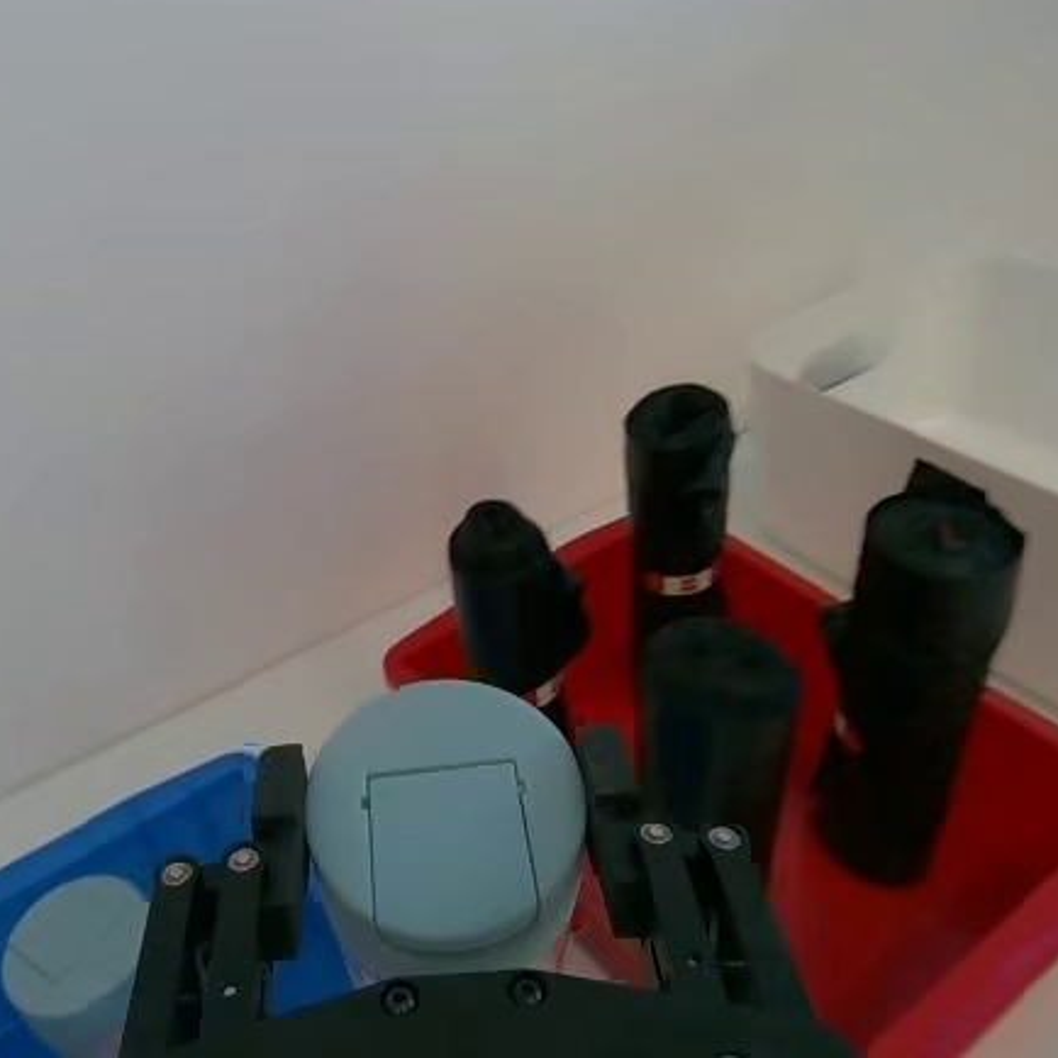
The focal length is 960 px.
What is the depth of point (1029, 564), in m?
0.402
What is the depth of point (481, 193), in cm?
46.9
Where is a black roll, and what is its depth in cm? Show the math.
Position in the image: (722, 691)
Opposite edges: (641, 733), (789, 754)
Size in the image = sqrt((789 - 641)^2 + (754 - 733)^2) = 149 px
Actual size ≈ 4.1 cm
Distance from the camera = focal length * actual size / size in the image = 960 * 4.1 / 149 = 26.4 cm
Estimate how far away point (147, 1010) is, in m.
0.128
